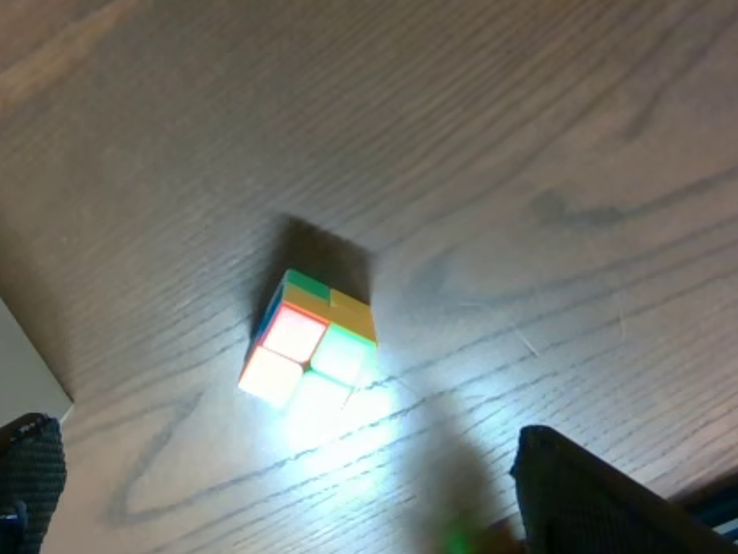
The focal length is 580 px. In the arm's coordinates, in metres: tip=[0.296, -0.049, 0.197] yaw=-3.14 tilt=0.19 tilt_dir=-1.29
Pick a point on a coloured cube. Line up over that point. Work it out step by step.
Coloured cube: at (315, 336)
Spot straight below the gripper: (308, 225)
Error right in the picture ≈ 0.005 m
Error up in the picture ≈ -0.042 m
Picture right, in the arm's axes = (cos(yaw), sin(yaw)) = (cos(-3.14), sin(-3.14)) = (-1.000, -0.002)
Picture up, in the arm's axes = (-sin(yaw), cos(yaw)) = (0.002, -1.000)
Move = error right · picture right + error up · picture up = 0.005 · (-1.000, -0.002) + (-0.042) · (0.002, -1.000) = (-0.005, 0.042) m
Target = tip + move = (0.296, -0.049) + (-0.005, 0.042) = (0.291, -0.007) m
Distance to move = √((-0.005)² + 0.042²) = 0.042 m
Lined up before moving (within 0.02 m)? 0.042 ≥ 0.02, so no
